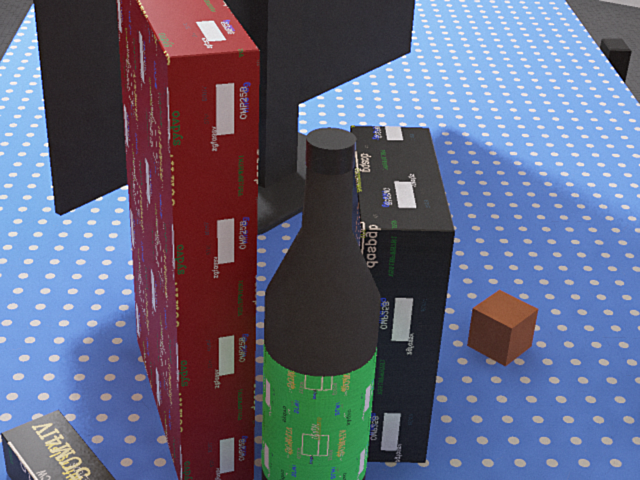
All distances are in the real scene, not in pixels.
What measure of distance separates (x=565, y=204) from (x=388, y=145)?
1.426ft

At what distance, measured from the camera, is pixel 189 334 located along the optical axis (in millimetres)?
712

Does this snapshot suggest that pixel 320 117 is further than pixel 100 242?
Yes

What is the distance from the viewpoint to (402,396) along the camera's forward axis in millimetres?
790

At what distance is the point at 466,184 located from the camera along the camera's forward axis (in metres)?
1.22

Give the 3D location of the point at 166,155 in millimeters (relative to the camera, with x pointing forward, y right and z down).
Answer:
(652, -95, -52)

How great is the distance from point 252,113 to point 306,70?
571 millimetres

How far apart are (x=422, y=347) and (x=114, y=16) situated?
1.370ft

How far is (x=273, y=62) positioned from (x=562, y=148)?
0.41 metres

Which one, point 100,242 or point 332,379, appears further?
point 100,242

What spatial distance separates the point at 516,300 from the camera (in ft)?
3.12

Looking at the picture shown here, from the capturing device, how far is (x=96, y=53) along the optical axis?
3.086 feet

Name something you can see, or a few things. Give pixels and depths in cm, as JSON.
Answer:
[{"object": "box", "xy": [405, 279], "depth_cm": 73.4}, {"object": "cube", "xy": [502, 327], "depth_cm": 92.0}]

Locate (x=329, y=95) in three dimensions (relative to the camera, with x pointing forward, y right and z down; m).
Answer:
(1.419, 0.013, -0.194)

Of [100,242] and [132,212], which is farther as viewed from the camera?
[100,242]

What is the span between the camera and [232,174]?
0.66 m

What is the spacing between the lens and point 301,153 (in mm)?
1248

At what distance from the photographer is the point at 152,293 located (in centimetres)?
80.1
